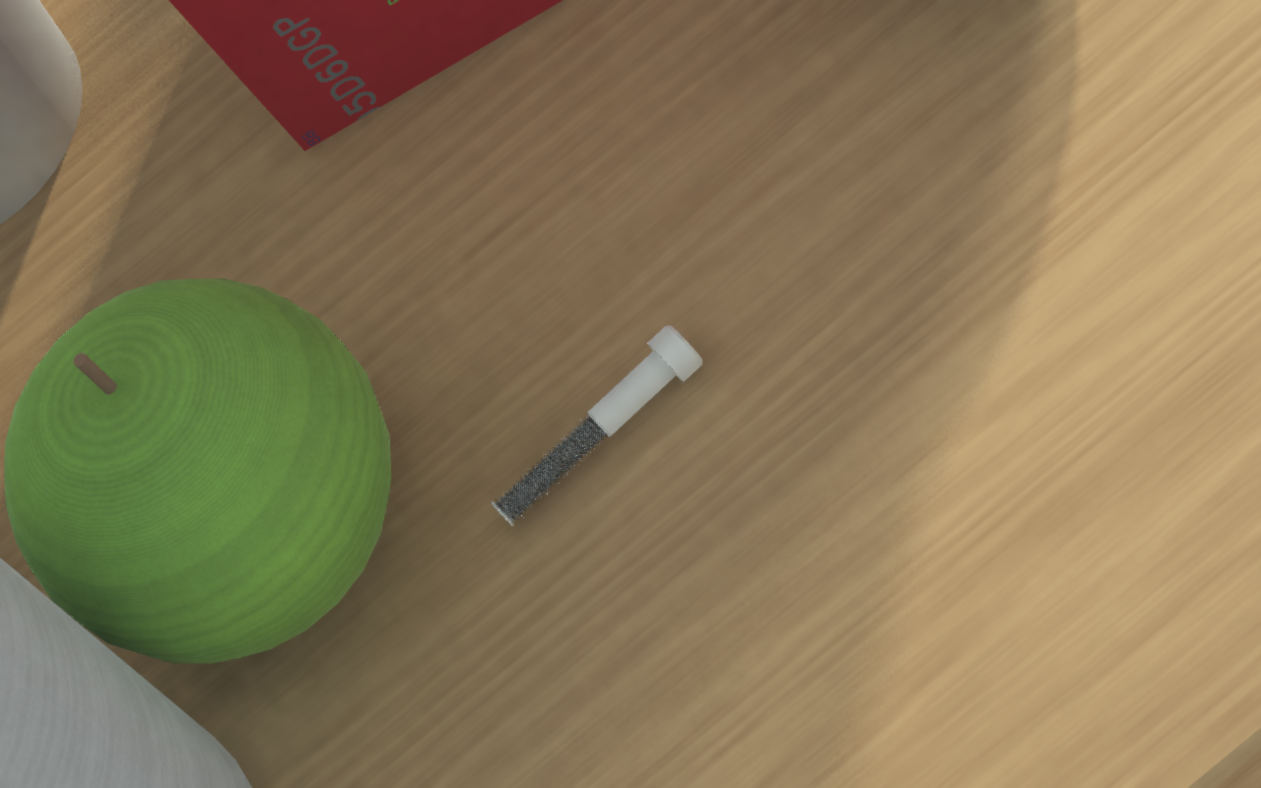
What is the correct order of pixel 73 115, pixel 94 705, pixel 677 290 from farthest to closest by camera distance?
1. pixel 73 115
2. pixel 677 290
3. pixel 94 705

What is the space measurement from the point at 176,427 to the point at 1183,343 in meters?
0.168

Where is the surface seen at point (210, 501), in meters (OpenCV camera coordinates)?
(-0.070, 0.018, 0.704)

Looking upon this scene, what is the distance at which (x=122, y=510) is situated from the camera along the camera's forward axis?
70.5 centimetres

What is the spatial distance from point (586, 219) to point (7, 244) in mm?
126

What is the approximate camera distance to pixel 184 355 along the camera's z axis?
71.1cm

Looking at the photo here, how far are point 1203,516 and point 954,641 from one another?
46mm

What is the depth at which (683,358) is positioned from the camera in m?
0.735

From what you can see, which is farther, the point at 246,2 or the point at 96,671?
the point at 246,2

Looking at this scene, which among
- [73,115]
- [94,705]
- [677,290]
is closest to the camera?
[94,705]

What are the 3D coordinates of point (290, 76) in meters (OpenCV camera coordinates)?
(-0.063, -0.059, 0.785)

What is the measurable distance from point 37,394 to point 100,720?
0.231 ft

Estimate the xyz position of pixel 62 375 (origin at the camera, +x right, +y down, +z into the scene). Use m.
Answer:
(-0.096, -0.003, 0.719)

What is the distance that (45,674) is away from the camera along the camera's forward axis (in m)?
0.664

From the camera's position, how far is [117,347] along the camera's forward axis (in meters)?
0.716

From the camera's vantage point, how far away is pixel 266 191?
31.57 inches

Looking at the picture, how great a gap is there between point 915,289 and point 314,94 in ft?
0.423

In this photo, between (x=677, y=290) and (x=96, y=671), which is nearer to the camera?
(x=96, y=671)

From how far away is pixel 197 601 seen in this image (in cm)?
71.0

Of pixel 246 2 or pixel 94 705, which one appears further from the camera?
pixel 246 2

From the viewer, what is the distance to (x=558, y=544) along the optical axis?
736mm

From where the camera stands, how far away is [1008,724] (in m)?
0.684

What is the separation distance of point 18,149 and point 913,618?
0.713 ft
